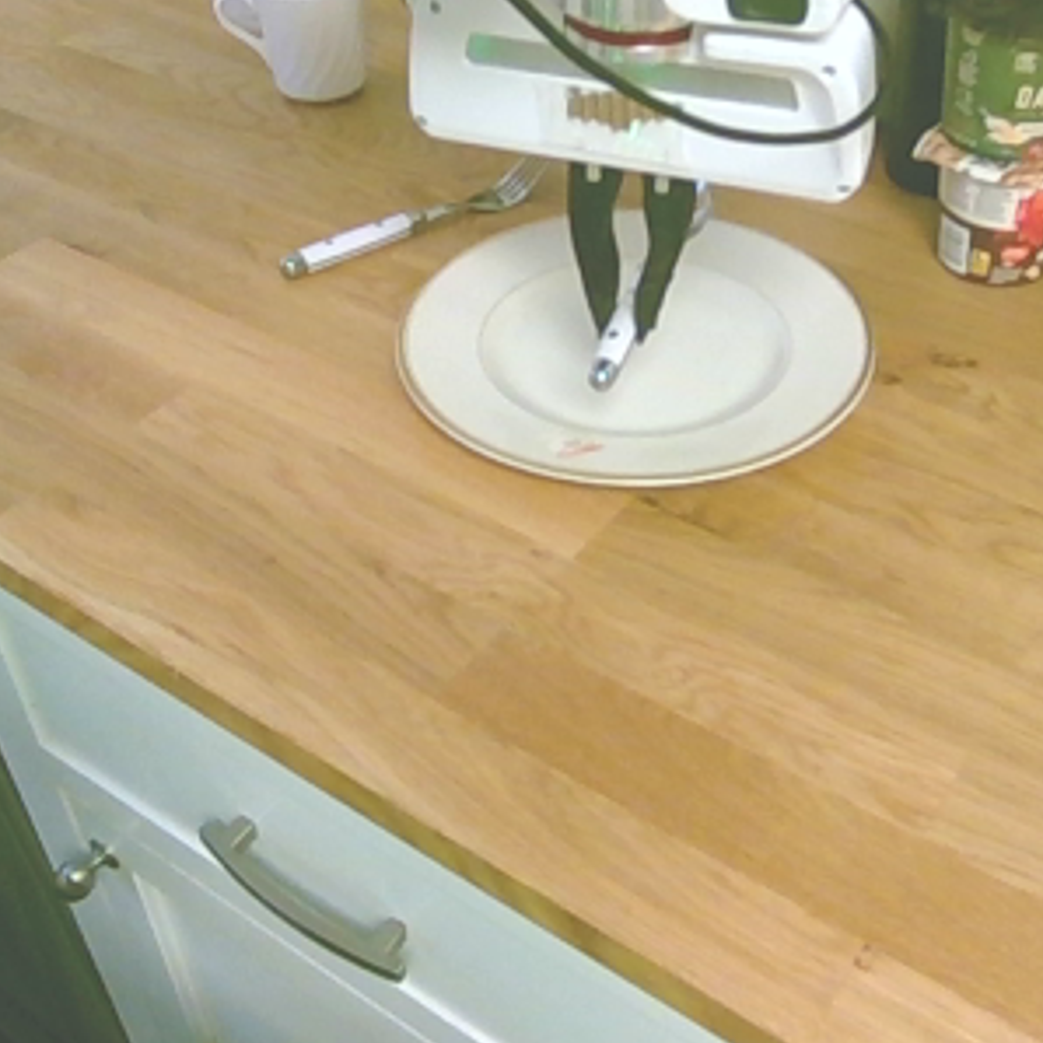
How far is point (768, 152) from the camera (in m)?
0.56
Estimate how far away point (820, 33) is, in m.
0.52
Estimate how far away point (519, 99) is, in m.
0.58
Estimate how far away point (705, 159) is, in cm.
57.5
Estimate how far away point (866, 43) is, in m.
0.54
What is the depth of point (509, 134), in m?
0.60
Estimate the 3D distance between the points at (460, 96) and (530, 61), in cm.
3.8
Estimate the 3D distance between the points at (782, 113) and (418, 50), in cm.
15.7
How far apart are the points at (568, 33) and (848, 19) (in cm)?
11.2
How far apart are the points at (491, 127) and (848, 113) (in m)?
0.16
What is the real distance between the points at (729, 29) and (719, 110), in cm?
4.2
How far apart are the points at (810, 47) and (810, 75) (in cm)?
1.6
